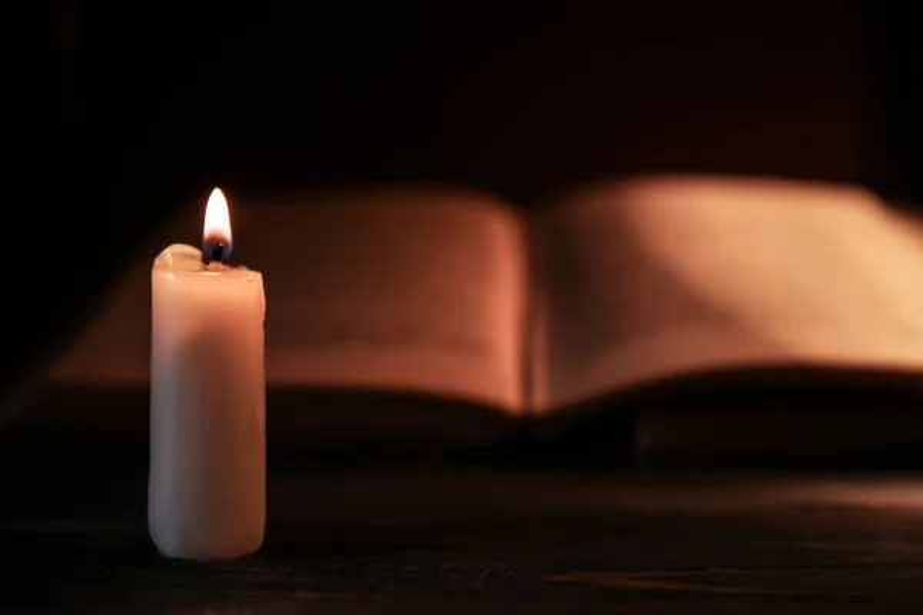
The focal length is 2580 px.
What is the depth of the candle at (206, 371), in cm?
51.9
